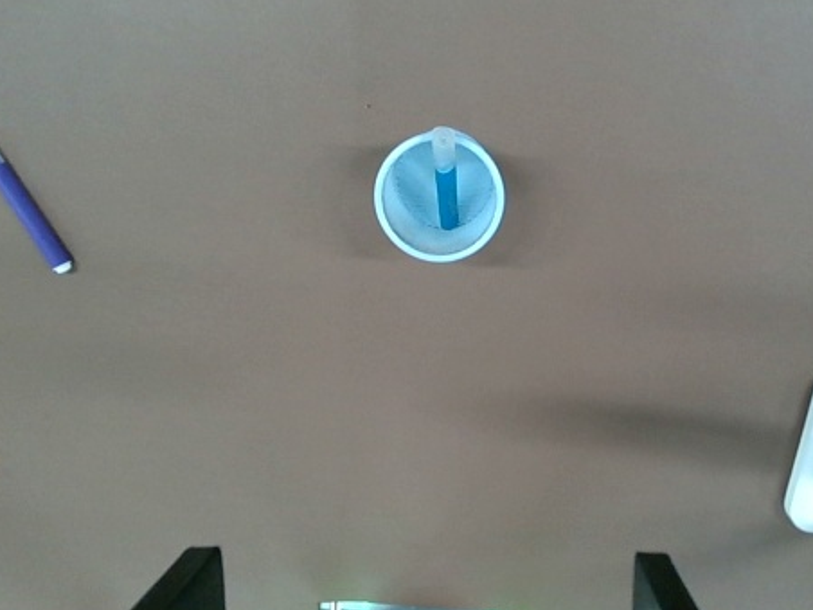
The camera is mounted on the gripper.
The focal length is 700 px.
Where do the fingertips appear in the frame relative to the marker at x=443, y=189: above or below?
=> below
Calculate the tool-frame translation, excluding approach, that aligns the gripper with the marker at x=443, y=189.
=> left 14 millimeters / up 112 millimeters
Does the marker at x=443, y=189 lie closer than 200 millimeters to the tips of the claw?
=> no
